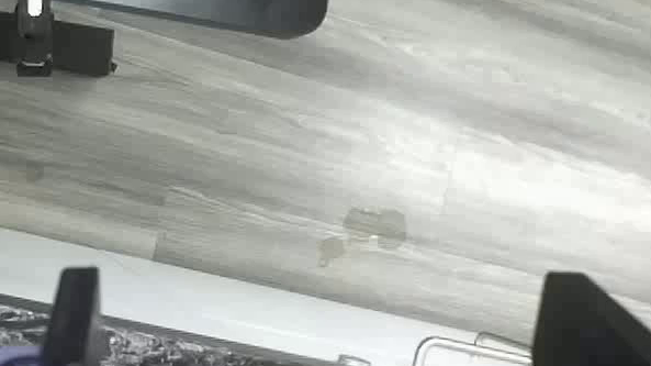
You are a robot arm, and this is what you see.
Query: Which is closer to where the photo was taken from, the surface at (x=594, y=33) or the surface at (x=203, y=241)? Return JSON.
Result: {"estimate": "surface at (x=203, y=241)"}
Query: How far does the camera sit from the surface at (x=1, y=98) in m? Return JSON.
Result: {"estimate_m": 1.18}
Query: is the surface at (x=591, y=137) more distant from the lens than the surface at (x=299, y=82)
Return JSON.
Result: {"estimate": true}
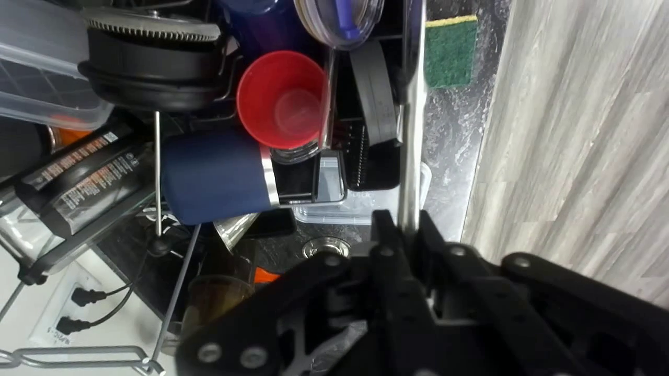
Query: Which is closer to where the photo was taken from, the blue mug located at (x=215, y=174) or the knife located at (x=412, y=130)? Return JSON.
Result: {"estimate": "knife"}
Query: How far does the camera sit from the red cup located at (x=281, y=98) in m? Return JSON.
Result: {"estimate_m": 0.39}
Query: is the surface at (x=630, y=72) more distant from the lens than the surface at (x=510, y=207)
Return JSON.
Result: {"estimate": false}
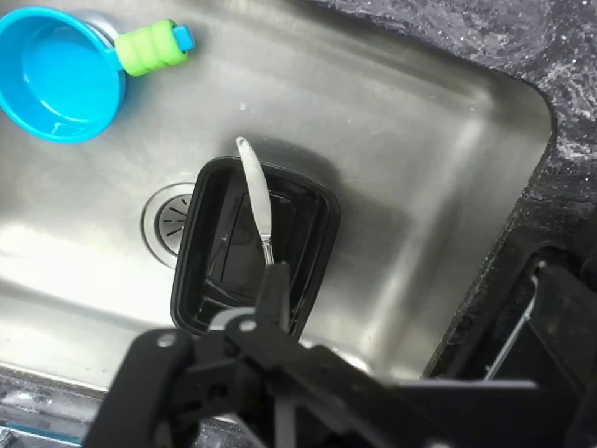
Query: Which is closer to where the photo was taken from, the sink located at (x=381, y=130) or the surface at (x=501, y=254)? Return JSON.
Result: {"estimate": "surface at (x=501, y=254)"}
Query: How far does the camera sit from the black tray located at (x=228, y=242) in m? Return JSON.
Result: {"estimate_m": 0.52}
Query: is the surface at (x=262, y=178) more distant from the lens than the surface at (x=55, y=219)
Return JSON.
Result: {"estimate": false}
